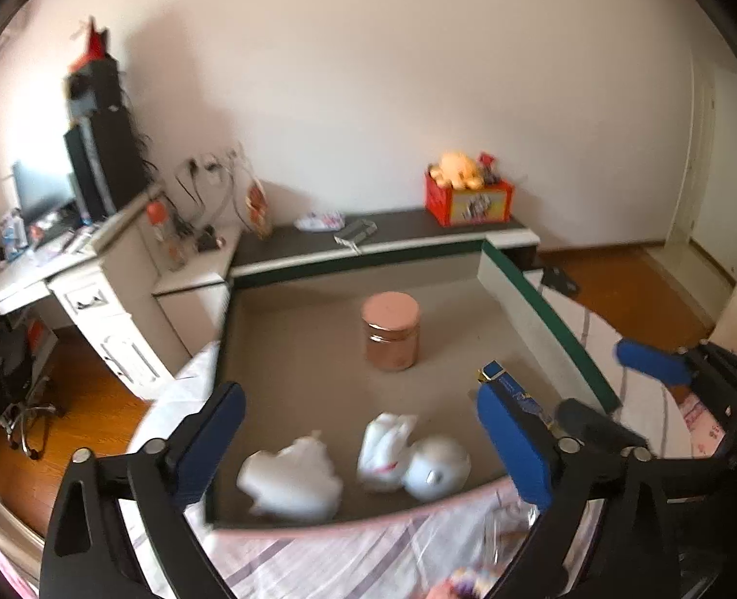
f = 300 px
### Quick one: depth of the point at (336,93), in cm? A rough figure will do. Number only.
89

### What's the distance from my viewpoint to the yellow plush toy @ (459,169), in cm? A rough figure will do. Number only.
98

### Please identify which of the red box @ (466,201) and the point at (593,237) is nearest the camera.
red box @ (466,201)

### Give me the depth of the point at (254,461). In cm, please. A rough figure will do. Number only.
14

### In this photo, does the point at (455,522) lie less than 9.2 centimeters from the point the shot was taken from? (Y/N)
N.

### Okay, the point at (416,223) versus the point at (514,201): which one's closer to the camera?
point at (416,223)

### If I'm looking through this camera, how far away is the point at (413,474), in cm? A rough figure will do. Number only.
14

